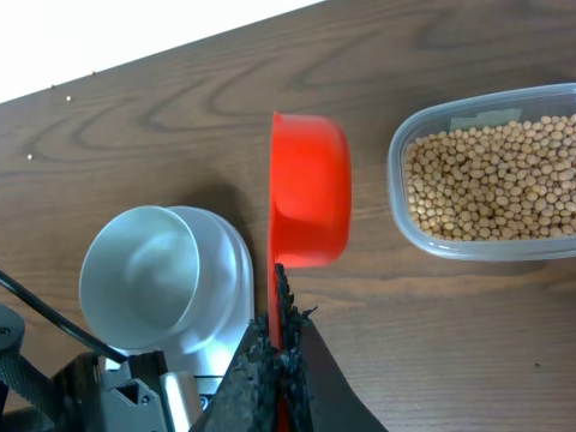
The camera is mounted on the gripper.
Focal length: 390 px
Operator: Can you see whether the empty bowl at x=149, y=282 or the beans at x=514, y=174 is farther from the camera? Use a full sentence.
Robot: Between the empty bowl at x=149, y=282 and the beans at x=514, y=174, the object deeper in the scene is the empty bowl.
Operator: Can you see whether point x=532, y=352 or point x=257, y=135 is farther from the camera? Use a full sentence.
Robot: Between point x=532, y=352 and point x=257, y=135, the object deeper in the scene is point x=257, y=135.
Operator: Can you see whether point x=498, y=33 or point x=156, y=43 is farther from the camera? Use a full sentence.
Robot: Between point x=498, y=33 and point x=156, y=43, the object deeper in the scene is point x=156, y=43.
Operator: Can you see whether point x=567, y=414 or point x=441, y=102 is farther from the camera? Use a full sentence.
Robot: Between point x=567, y=414 and point x=441, y=102, the object deeper in the scene is point x=441, y=102.
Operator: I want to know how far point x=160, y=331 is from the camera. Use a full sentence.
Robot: The range from the camera to point x=160, y=331 is 33.7cm.
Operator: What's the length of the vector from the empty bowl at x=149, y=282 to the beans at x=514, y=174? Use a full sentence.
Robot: The empty bowl at x=149, y=282 and the beans at x=514, y=174 are 32.4cm apart.
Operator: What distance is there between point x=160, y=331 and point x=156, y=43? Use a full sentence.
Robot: The segment joining point x=160, y=331 and point x=156, y=43 has a length of 37.3cm.
